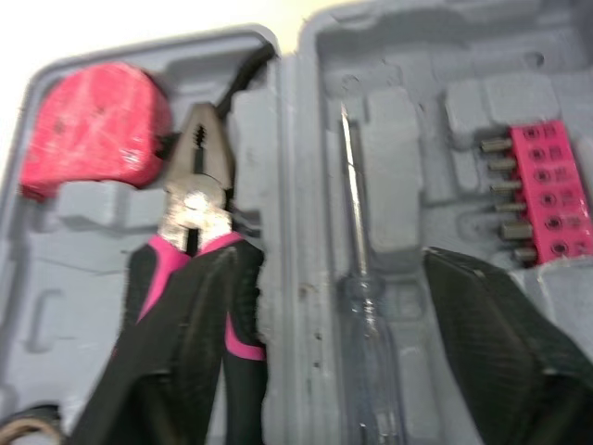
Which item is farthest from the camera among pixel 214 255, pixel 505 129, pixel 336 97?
pixel 336 97

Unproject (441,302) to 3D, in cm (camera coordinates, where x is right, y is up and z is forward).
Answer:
(3.8, -2.1, 9.6)

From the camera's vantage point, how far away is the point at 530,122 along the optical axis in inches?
4.66

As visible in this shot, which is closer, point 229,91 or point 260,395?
point 260,395

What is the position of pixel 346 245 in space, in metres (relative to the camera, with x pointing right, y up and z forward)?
(0.016, -0.007, 0.118)

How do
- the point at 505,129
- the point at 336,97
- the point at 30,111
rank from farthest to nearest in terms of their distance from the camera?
the point at 30,111, the point at 336,97, the point at 505,129

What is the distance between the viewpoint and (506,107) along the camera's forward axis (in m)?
0.12

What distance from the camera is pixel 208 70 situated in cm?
15.9

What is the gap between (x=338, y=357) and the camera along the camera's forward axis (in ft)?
0.35

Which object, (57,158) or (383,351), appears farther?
(57,158)

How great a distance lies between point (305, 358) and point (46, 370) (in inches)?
3.88

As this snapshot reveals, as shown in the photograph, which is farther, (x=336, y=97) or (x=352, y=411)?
(x=336, y=97)

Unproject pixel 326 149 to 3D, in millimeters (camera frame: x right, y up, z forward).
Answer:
(11, 26, 130)

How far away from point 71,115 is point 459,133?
0.16 meters

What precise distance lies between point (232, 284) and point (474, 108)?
0.10m

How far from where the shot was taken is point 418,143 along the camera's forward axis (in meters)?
0.13

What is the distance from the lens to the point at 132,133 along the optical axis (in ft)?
0.48

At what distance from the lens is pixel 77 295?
0.455ft

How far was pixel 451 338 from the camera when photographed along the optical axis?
8.9cm

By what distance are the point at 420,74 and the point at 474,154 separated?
40mm

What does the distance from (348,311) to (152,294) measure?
6.5cm

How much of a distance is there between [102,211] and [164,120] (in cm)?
4.7

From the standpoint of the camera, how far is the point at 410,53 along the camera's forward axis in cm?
14.6
